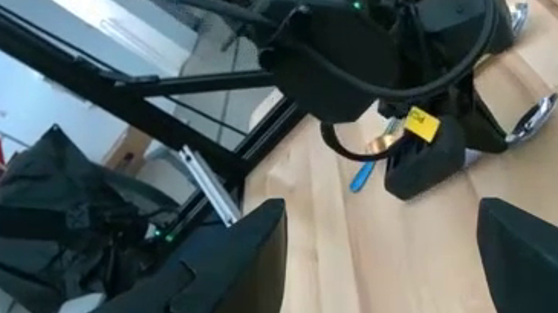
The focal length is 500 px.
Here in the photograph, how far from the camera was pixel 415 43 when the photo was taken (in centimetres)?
30.3

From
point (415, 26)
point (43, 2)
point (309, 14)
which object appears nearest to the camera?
point (309, 14)

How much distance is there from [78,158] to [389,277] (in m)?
1.579

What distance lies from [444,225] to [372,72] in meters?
0.187

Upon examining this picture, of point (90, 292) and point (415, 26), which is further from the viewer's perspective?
point (90, 292)

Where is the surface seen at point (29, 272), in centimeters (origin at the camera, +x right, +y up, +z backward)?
(-75.0, -35.2, -163.1)

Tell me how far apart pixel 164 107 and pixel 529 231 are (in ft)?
2.296

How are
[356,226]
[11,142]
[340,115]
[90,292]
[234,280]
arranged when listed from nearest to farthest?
[234,280], [340,115], [356,226], [90,292], [11,142]

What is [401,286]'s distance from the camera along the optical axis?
0.397m

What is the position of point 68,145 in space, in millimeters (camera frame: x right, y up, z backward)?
(-713, 40, -1799)

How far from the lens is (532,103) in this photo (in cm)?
37.5

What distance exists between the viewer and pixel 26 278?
5.338ft

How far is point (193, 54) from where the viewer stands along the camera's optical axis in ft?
16.967

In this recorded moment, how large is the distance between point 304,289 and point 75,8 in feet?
17.236

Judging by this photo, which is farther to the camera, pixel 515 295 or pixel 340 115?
pixel 340 115

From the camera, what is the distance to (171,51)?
5322mm

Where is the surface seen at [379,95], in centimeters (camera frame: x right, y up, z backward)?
(5.4, 3.2, -25.6)

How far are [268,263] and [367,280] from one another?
370 millimetres

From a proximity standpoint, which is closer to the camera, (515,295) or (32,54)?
(515,295)

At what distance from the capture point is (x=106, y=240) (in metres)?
0.876

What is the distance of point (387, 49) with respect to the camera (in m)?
0.256

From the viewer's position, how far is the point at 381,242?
0.446m

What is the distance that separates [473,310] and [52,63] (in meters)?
0.606
